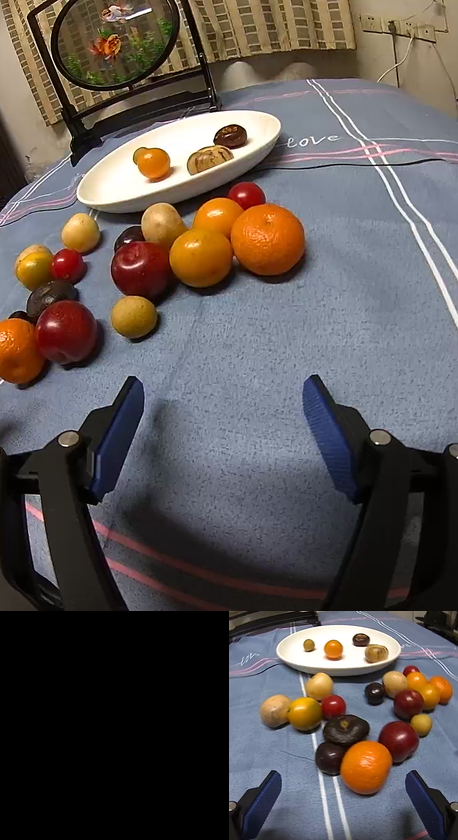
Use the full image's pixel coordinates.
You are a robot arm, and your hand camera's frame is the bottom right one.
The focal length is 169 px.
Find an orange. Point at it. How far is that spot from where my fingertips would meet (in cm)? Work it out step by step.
Where the fingertips would meet: pixel (342, 769), depth ≈ 13.1 cm
Orange: pixel (366, 767), depth ≈ 12.2 cm
Ahead = object depth − fingertip depth = 12.2 − 13.1 = -0.9 cm
Right of the fingertips ≈ 1.8 cm
Down from the fingertips ≈ -0.3 cm
Distance = √(ahead² + right² + down²) = √((-0.9)² + 1.8² + (-0.3)²) = 2.0 cm
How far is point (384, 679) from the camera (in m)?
0.226
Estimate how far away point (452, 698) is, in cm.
24.5
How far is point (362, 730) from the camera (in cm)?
17.1
